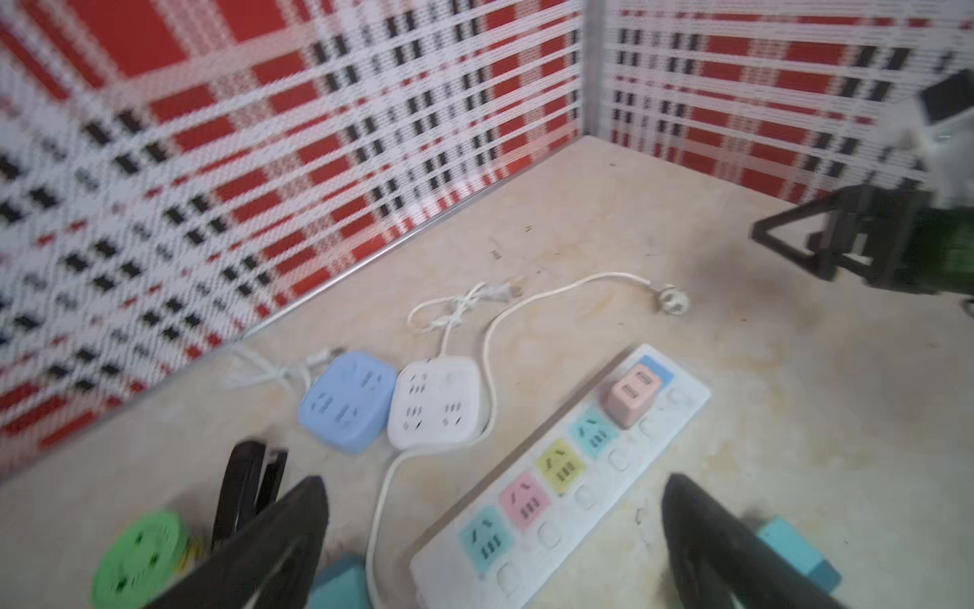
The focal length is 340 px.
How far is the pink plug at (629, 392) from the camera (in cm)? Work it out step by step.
Actual size ≈ 3.3 cm
Edge pixels: (618, 381), (646, 409)
Apparent size = √((646 - 618)² + (409 - 381)²) = 40 px
Distance = focal length × actual size / apparent size = 340 × 3.3 / 40 = 28.1 cm
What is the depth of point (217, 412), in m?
0.442
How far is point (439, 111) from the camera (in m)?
0.604
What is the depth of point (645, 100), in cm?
68.6
